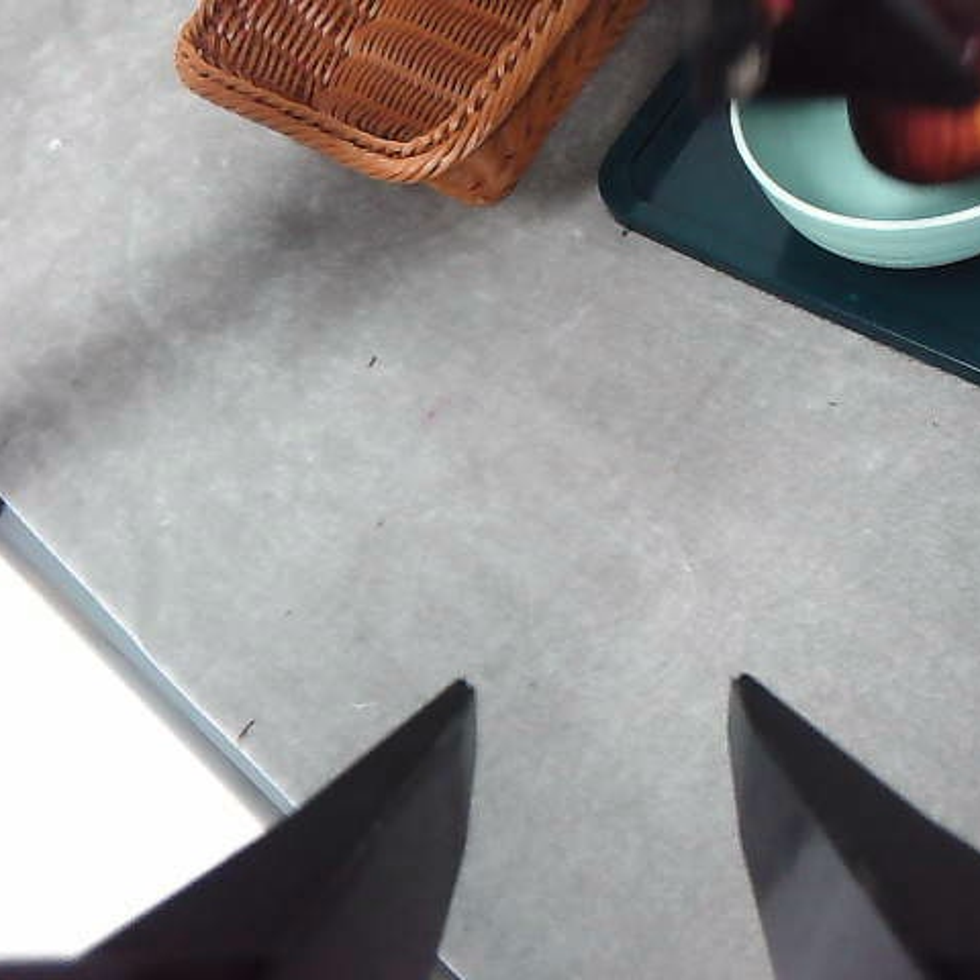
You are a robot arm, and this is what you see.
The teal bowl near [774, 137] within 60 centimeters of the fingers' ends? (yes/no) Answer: yes
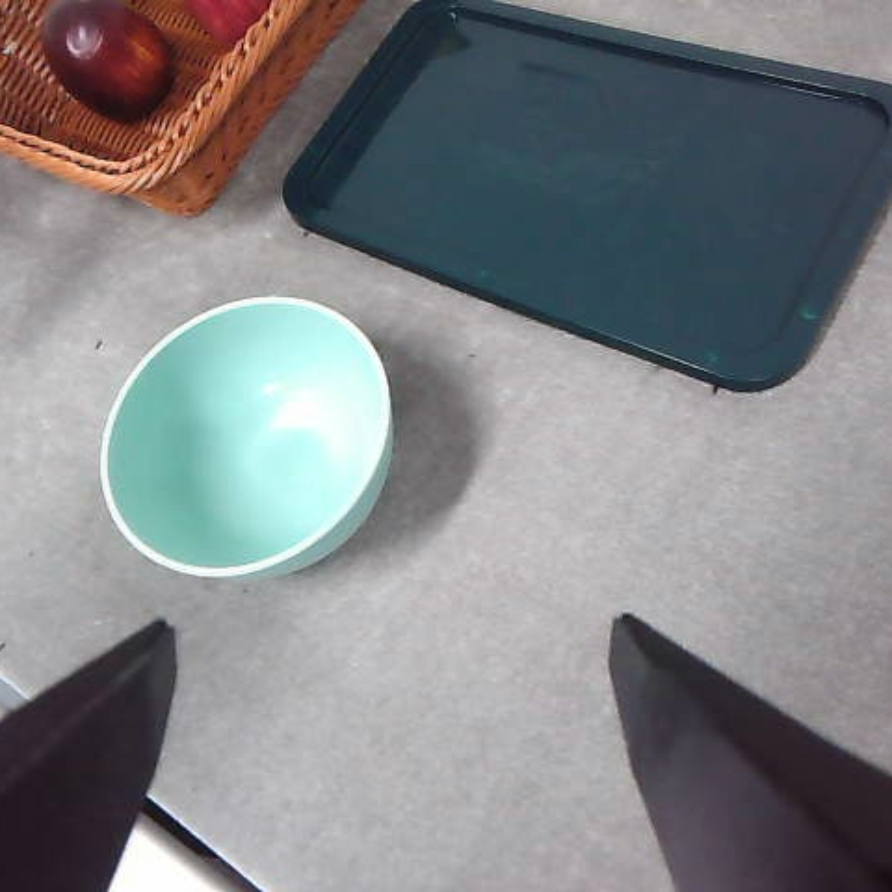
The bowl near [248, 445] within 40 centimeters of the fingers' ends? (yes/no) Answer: yes
